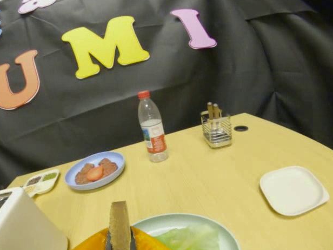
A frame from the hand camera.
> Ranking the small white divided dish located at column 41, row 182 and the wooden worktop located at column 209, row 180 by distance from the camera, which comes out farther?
The small white divided dish
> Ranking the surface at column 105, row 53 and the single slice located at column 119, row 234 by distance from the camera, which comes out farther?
The surface at column 105, row 53
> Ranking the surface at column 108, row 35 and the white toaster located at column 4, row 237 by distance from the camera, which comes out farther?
The surface at column 108, row 35
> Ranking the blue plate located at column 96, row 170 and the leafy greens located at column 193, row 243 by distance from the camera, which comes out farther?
The blue plate
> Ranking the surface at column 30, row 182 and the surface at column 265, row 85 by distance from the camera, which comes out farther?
The surface at column 265, row 85
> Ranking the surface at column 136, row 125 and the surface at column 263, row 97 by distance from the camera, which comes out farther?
The surface at column 263, row 97
